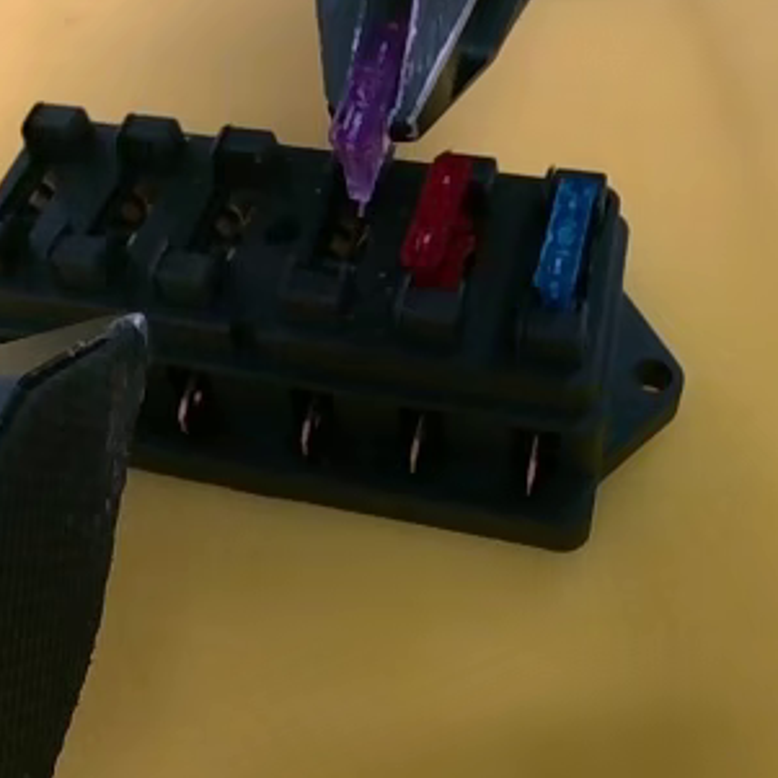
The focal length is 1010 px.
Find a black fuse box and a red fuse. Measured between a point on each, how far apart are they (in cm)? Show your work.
Black fuse box: at (316, 355), depth ~ 12.9 cm
Red fuse: at (448, 215), depth ~ 13.1 cm
Offset across the image ~ 2.5 cm
Depth offset = 13.1 - 12.9 = 0.2 cm
Straight-line distance = sqrt(offset across the image**2 + depth offset**2) = sqrt(2.5**2 + 0.2**2) = 2.5 cm
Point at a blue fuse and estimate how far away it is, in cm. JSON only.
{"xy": [572, 236], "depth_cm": 12.6}
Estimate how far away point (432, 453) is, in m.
0.14
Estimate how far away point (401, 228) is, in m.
0.14
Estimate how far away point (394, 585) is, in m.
0.13
